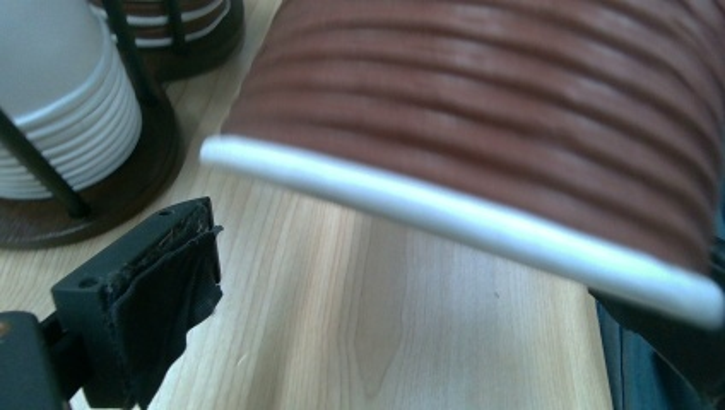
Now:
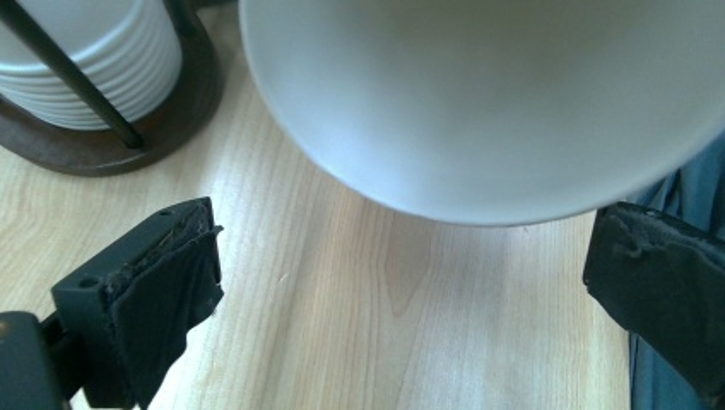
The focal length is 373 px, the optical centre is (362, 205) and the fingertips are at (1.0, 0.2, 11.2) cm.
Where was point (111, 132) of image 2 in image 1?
[53, 200]
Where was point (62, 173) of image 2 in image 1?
out of view
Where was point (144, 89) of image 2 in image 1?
[96, 157]
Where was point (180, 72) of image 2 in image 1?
[137, 141]
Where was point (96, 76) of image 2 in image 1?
[43, 140]
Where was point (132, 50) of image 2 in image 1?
[87, 115]
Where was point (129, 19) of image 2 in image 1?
[87, 84]
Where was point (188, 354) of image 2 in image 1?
out of view
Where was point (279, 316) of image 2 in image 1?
[236, 406]
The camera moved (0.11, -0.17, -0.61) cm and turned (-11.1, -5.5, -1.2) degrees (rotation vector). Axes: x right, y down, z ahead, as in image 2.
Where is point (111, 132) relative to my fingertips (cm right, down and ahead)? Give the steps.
In image 1: (53, 200)
Lens distortion: small
With the camera's turn undone = (53, 200) rotated by (11.1, 5.5, 1.2) degrees = (104, 124)
Disparity in y = 124 - 132 = -8 px, too small to triangulate
Estimated depth ≈ 16.8 cm
Right of the camera = (x - centre x) × depth / focal length = (111 - 362) × 16.8 / 373 = -11.3 cm
Down from the camera = (y - centre y) × depth / focal length = (132 - 205) × 16.8 / 373 = -3.3 cm
From the fingertips = (right, down, depth) - fingertips = (-11.3, -3.3, 16.8) - (1.0, 0.2, 11.2) = (-12.3, -3.5, 5.6) cm
Would closing now pinch that exact spot? no
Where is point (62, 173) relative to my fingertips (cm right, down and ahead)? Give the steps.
In image 1: out of view, so can't triangulate
Estimated depth ≈ 17.1 cm
Right of the camera ≈ -14.0 cm
Down from the camera ≈ -1.5 cm
From the fingertips = (right, down, depth) - fingertips = (-14.0, -1.5, 17.1) - (1.0, 0.2, 11.2) = (-15.0, -1.7, 5.9) cm
Would closing now pinch that exact spot? no
